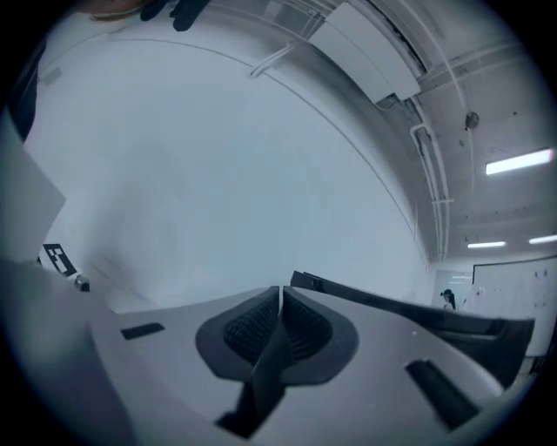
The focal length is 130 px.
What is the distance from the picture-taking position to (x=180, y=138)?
1.135 ft

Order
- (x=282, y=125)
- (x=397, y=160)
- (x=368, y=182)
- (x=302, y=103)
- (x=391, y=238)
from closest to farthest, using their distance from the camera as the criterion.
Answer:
(x=282, y=125)
(x=302, y=103)
(x=368, y=182)
(x=391, y=238)
(x=397, y=160)

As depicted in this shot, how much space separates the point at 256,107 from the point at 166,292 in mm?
806

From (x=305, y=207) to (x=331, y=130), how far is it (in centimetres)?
61.7

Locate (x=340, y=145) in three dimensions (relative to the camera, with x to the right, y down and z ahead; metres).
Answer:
(0.402, -0.519, 0.761)

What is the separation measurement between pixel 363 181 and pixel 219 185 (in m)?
0.934

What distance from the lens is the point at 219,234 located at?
391 millimetres

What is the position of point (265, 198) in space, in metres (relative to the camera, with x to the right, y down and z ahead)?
(-0.057, -0.089, 0.474)

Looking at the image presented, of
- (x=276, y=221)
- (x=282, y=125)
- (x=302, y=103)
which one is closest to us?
(x=276, y=221)

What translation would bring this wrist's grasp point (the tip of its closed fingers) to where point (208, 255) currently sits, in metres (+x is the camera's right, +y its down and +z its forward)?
(-0.214, 0.048, 0.261)

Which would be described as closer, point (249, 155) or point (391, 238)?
point (249, 155)

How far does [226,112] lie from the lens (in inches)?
16.90

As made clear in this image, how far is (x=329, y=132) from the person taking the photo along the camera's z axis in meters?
0.720

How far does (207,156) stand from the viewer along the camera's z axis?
0.389 m

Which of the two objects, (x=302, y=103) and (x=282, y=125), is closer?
(x=282, y=125)

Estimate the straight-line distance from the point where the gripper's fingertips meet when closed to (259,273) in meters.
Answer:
0.360

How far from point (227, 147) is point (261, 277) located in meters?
0.483

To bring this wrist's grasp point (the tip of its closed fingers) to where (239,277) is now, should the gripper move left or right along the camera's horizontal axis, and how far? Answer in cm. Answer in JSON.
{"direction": "left", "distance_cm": 12.7}

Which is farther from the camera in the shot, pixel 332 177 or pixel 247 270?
pixel 332 177

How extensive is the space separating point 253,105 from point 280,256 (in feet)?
2.242

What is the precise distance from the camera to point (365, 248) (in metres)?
0.772

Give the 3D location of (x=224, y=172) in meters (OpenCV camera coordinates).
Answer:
(-0.190, -0.173, 0.414)

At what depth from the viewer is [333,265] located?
0.612 m

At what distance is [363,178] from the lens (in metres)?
0.852

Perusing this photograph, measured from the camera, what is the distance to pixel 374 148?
110.4 cm

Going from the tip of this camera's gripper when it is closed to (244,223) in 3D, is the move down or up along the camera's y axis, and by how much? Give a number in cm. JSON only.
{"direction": "up", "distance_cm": 5.0}

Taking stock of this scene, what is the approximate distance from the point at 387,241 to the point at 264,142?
125.0cm
